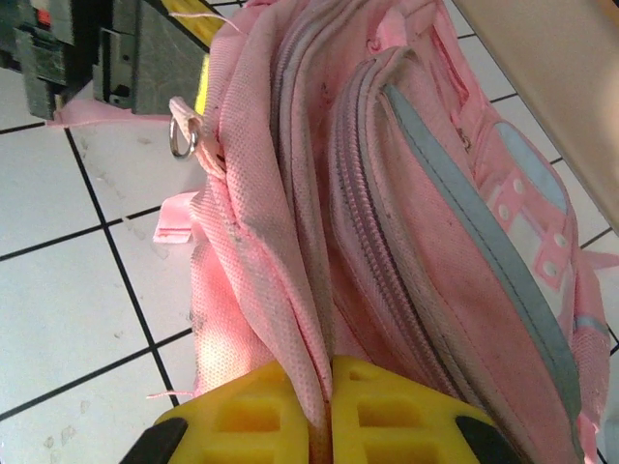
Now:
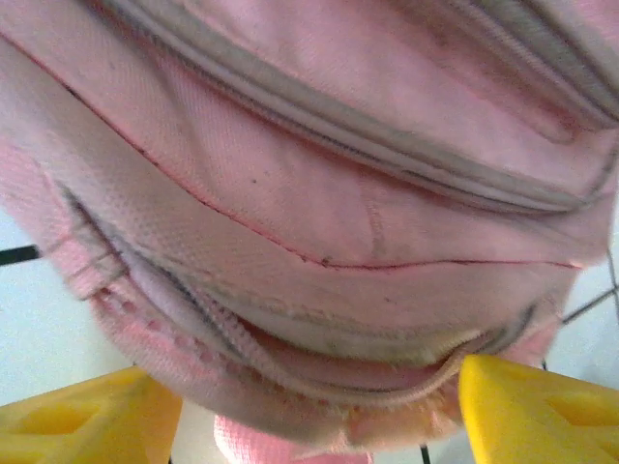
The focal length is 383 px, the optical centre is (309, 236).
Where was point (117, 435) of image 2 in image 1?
on the gripper
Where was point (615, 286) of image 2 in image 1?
out of view
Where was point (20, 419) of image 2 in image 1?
on the gripper
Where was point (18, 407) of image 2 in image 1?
on the gripper
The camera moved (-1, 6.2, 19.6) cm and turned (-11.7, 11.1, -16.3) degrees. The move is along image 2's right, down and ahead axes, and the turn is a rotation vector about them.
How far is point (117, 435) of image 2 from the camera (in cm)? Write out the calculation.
Same point in image 1: it moves with the camera, so can't triangulate
Depth ≈ 6.3 cm
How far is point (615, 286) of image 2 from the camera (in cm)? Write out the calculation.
Same point in image 1: out of view, so can't triangulate
Depth ≈ 26.6 cm
